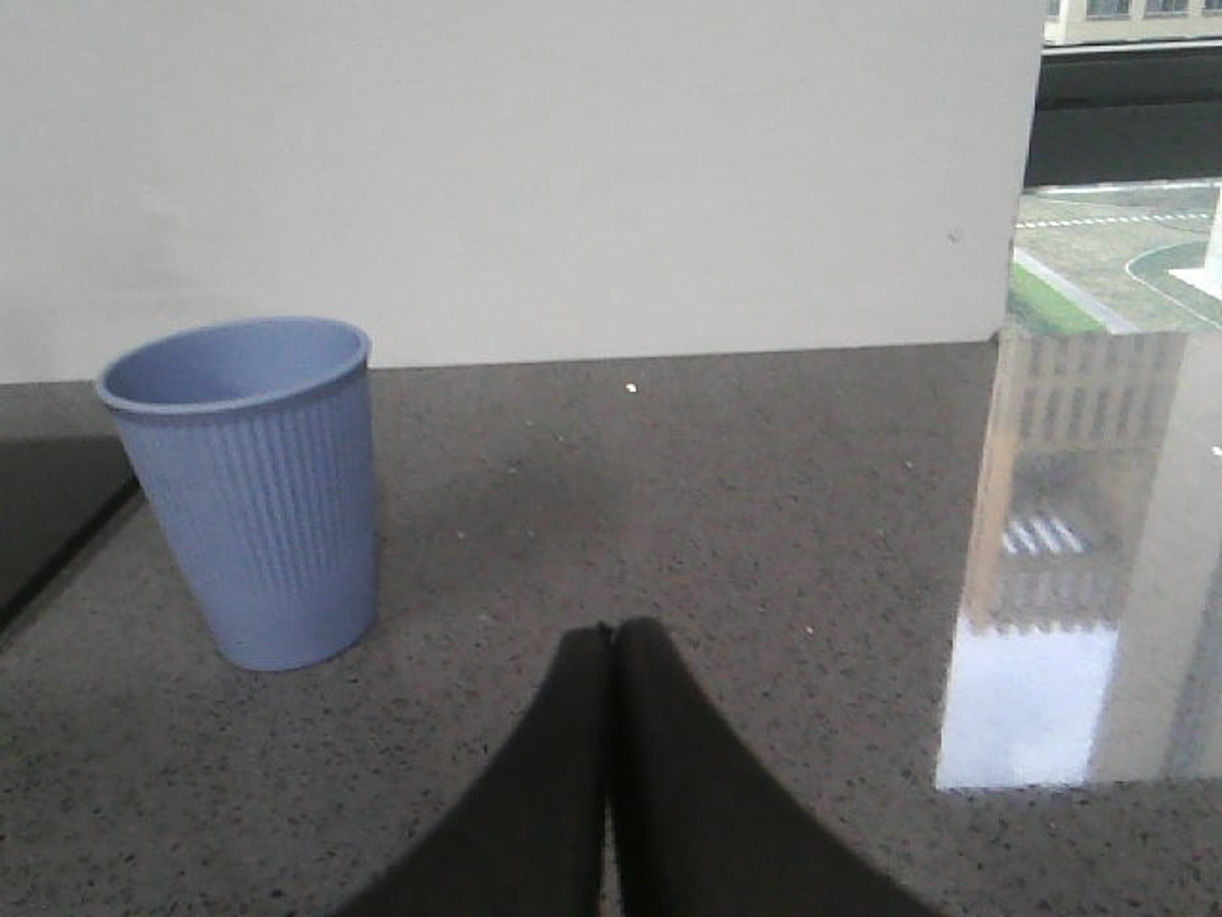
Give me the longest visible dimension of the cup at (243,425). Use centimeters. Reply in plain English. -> Somewhere around 12.2 cm.
